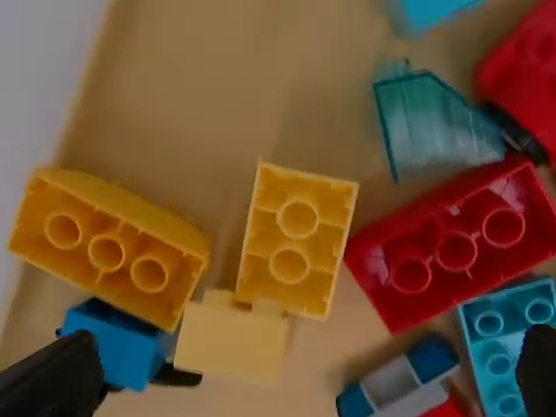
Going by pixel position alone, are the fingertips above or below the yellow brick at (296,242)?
below
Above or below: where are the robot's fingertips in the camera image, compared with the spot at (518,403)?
above
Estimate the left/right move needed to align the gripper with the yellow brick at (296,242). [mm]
4 millimeters to the left
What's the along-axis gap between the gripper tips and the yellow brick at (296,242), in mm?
61 millimeters
